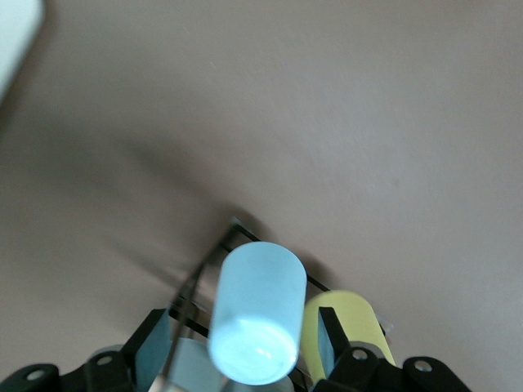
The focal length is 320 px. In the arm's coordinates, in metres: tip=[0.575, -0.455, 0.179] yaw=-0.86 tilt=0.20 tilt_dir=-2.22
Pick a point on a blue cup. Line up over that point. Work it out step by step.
Blue cup: pixel (257, 315)
Going straight down, the gripper lands at: (245, 249)
Gap right in the image ≈ 0.007 m
Gap up in the image ≈ -0.019 m
Image right, in the arm's axes = (cos(yaw), sin(yaw)) = (cos(-0.86), sin(-0.86)) = (0.652, -0.758)
Image up, in the arm's axes = (-sin(yaw), cos(yaw)) = (0.758, 0.652)
Move = gap right * image right + gap up * image up = 0.007 * (0.652, -0.758) + (-0.019) * (0.758, 0.652) = (-0.010, -0.018) m
New position = tip + move = (0.575, -0.455) + (-0.010, -0.018) = (0.565, -0.473) m
Distance to move = sqrt((-0.010)^2 + (-0.018)^2) = 0.021 m
Already lined up (within 0.02 m)? 0.021 >= 0.02, so no
